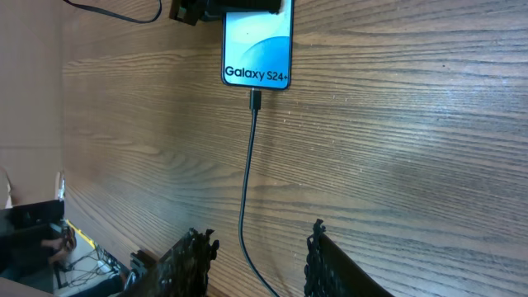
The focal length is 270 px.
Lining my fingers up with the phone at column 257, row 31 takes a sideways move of 0.2 in to the left.
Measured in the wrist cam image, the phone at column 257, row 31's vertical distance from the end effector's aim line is 2.6 in up.
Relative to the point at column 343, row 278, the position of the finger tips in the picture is higher.
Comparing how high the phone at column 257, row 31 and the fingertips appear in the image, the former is higher.
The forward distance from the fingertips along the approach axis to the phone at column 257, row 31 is 9.7 in.
